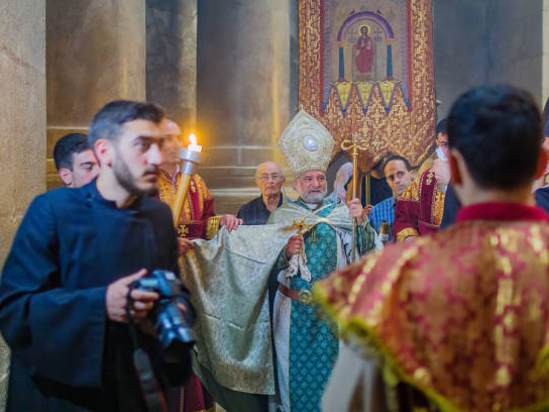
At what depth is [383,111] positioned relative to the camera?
802 cm

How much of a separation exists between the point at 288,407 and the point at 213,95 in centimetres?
411

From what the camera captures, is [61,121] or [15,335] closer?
[15,335]

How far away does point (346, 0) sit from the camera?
324 inches

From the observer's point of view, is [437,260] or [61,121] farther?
[61,121]

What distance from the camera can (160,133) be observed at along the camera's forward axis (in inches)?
74.0

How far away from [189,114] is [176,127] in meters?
6.11

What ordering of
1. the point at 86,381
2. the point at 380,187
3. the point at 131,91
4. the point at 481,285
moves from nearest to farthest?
the point at 481,285 → the point at 86,381 → the point at 131,91 → the point at 380,187

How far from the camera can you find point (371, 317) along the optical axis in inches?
52.5

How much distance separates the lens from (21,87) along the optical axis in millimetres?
3203

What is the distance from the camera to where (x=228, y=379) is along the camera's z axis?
415 cm

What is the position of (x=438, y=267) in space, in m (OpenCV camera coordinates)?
(0.36, 0.13, 1.37)

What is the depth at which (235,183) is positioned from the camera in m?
7.13

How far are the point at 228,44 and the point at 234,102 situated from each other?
67 centimetres

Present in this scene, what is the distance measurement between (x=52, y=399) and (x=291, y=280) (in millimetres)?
2539

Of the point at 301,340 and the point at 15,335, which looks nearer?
the point at 15,335

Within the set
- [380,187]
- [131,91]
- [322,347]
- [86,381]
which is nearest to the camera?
[86,381]

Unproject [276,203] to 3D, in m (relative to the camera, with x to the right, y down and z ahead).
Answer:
(0.01, -0.02, 5.39)

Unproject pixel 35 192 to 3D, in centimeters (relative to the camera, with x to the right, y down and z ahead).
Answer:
(-129, -7, 342)

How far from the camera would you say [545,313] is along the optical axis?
4.33 feet

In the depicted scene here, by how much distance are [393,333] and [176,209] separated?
1.43 m

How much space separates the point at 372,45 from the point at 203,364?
5.41 m

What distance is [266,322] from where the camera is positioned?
4279mm
